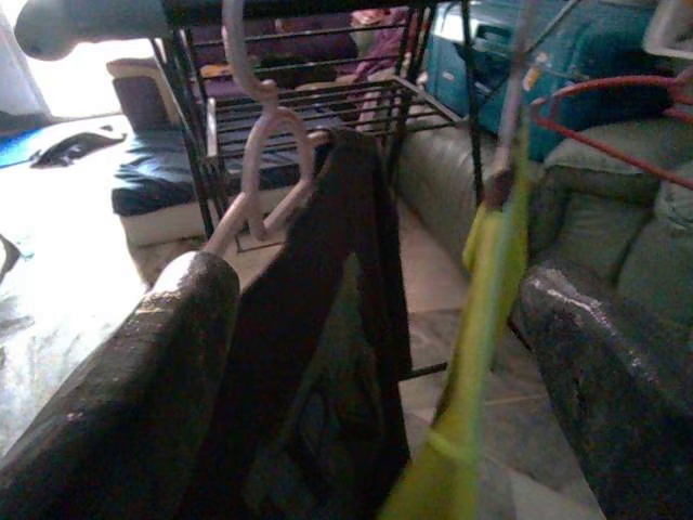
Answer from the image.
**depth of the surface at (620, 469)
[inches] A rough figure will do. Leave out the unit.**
3

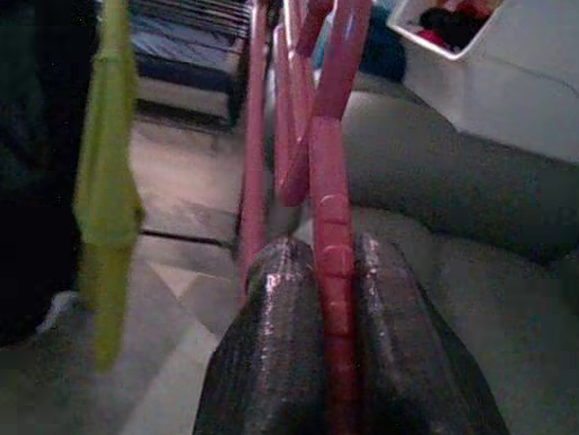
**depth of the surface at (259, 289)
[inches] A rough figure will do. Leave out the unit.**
3

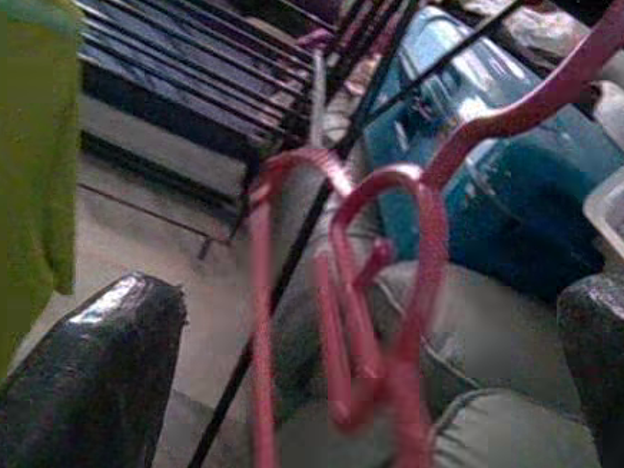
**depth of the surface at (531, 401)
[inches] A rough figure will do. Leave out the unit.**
18

